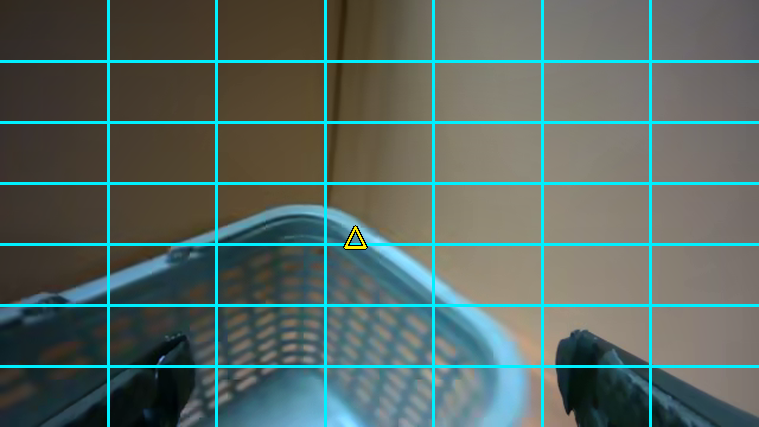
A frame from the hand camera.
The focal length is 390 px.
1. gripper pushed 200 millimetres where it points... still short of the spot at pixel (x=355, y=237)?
yes
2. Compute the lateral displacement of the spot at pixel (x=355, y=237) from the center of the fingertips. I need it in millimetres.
Best guess: 28 millimetres to the left.
